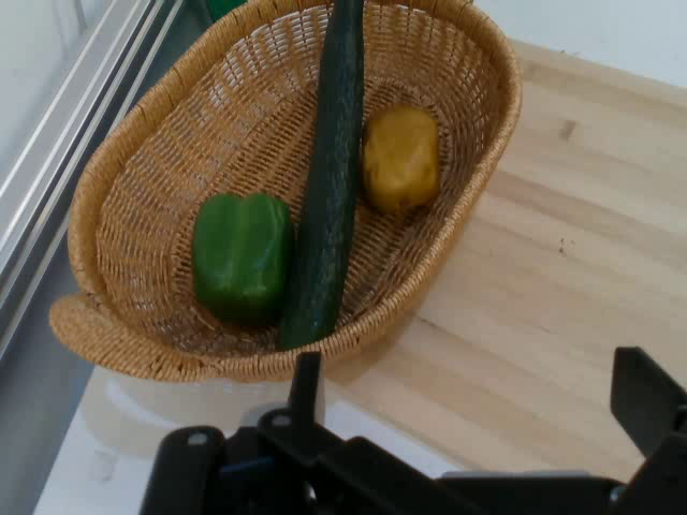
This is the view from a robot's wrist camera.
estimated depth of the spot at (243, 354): 43.7 cm
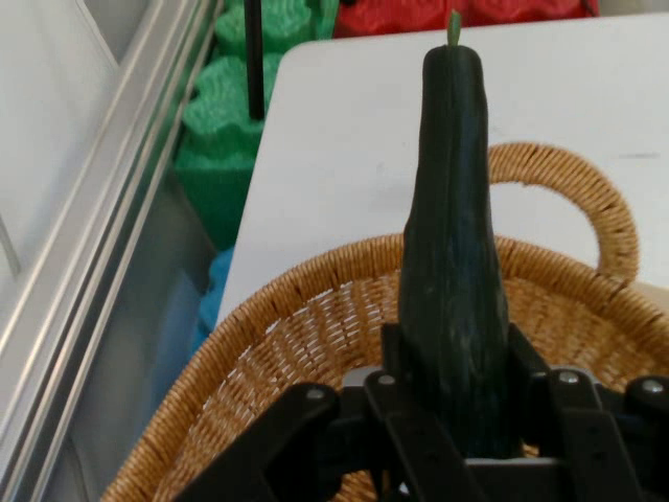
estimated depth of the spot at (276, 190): 51.0 cm
